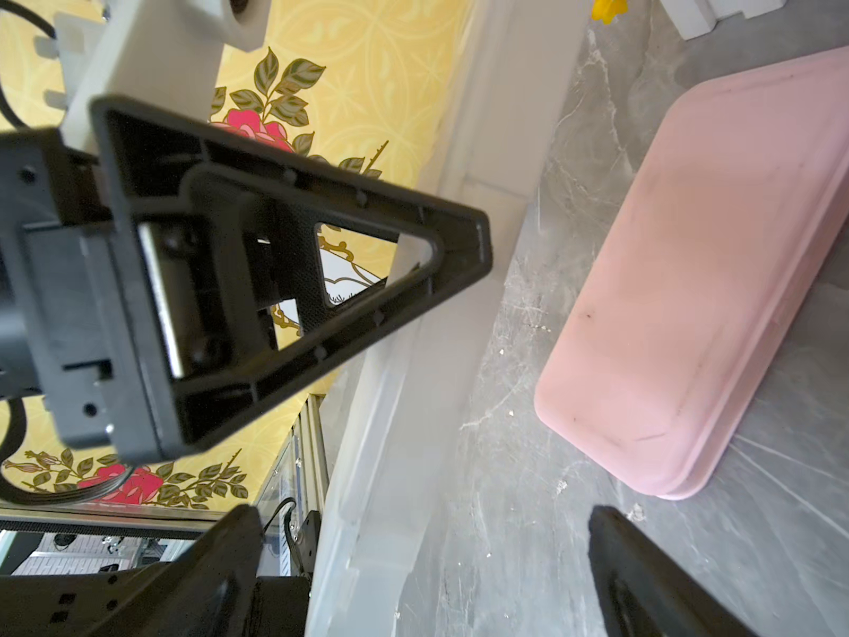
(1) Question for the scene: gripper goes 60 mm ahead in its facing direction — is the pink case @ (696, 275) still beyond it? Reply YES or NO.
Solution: YES
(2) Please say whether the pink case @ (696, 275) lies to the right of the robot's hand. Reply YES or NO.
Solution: YES
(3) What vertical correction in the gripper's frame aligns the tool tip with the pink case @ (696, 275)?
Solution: 29 mm up
